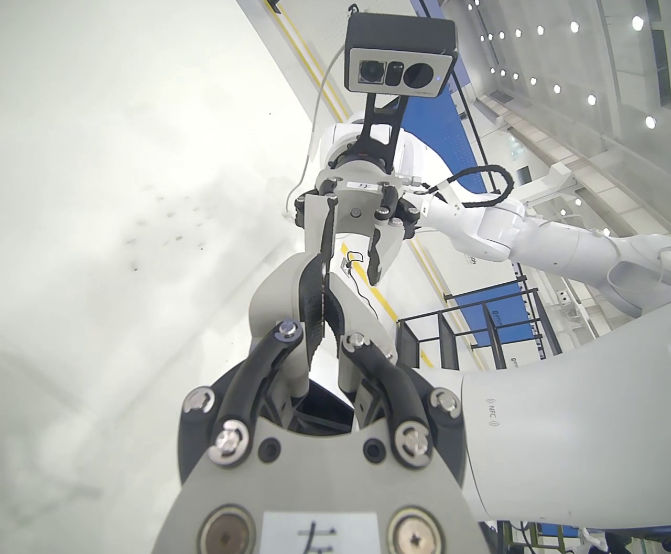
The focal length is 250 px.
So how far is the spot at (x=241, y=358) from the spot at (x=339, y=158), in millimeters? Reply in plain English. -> Roughly 234 millimetres.
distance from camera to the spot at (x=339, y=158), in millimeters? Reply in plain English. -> Estimated at 249 millimetres.
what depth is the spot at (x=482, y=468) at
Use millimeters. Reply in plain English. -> The spot at (x=482, y=468) sits about 318 millimetres away.
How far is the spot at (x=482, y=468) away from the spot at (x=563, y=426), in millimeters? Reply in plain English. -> ~115 millimetres
